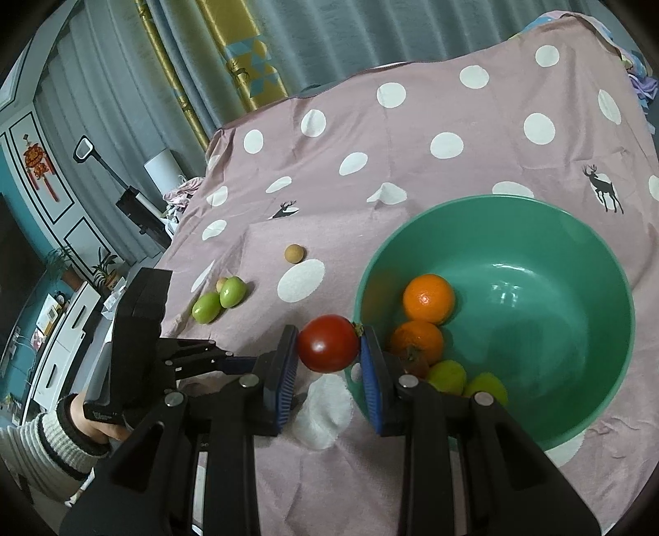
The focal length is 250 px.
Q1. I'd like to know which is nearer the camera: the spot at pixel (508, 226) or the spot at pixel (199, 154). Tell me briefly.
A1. The spot at pixel (508, 226) sits closer.

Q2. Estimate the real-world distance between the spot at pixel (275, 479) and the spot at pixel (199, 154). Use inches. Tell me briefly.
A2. That's roughly 56.3 in.

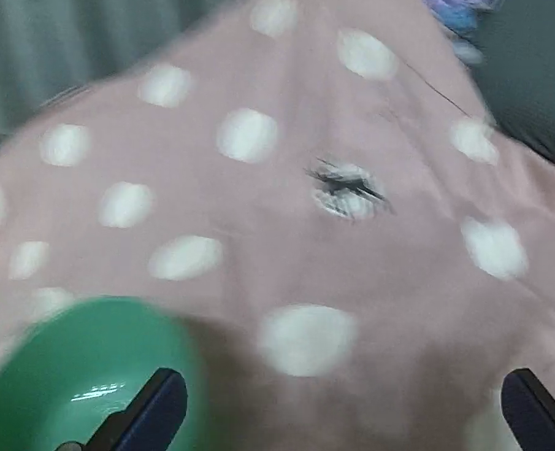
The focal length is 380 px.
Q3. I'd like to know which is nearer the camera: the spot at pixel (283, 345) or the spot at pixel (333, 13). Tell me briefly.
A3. The spot at pixel (283, 345) sits closer.

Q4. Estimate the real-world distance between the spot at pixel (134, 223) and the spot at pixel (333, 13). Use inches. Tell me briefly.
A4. That's roughly 14.6 in.

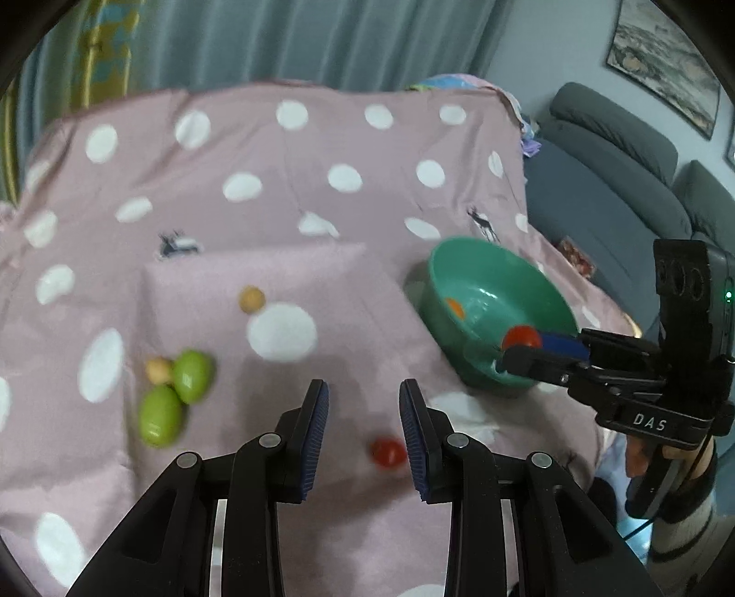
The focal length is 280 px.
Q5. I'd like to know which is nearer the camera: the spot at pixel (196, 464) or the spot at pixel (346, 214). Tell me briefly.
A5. The spot at pixel (196, 464) sits closer.

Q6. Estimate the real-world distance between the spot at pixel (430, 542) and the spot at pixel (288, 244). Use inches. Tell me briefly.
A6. That's roughly 13.0 in.

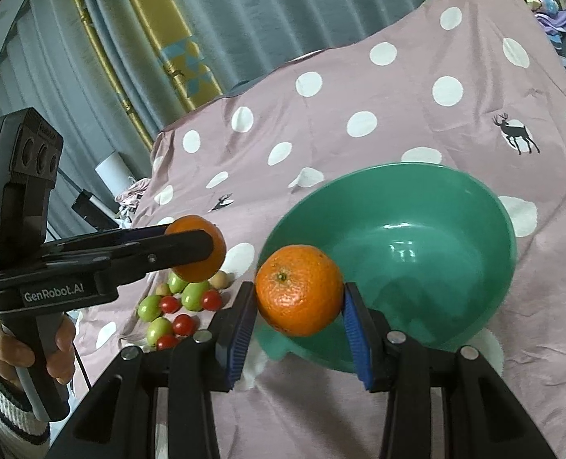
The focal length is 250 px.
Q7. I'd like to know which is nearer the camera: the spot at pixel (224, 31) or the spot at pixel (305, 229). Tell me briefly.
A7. The spot at pixel (305, 229) sits closer.

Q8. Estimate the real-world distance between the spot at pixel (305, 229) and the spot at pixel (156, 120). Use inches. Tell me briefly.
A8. That's roughly 42.6 in.

